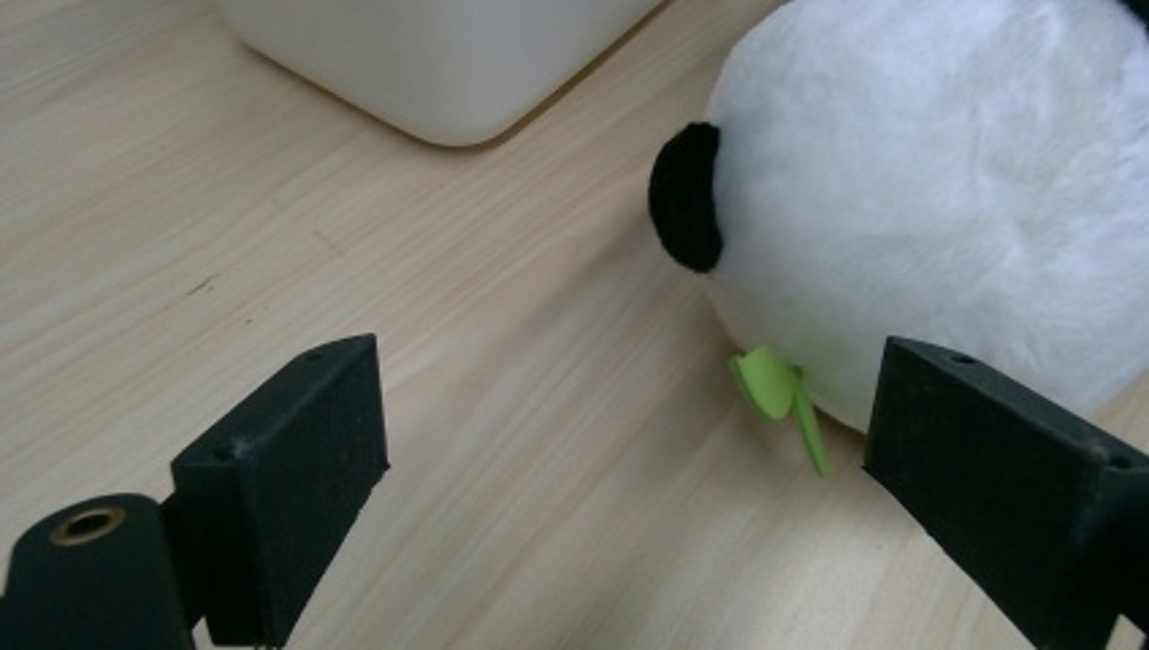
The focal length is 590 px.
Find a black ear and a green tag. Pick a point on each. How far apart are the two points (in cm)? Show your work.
Black ear: at (681, 196), depth ≈ 15.1 cm
Green tag: at (770, 385), depth ≈ 14.8 cm
Offset in the image plane ≈ 5.3 cm
Depth offset = 15.1 - 14.8 = 0.3 cm
Distance = sqrt(offset in the image plane^2 + depth offset^2) = sqrt(5.3^2 + 0.3^2) = 5.3 cm
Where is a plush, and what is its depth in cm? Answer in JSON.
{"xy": [898, 196], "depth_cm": 12.5}
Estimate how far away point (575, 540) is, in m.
0.175
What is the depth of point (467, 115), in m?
0.236
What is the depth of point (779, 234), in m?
0.140
